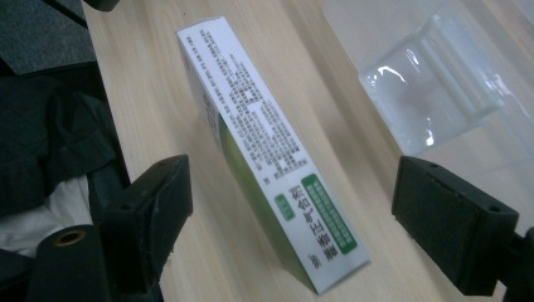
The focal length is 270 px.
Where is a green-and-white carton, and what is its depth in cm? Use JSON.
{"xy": [321, 252], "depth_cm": 11.3}
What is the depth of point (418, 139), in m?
0.17
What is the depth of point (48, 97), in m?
0.29
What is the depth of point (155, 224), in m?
0.07
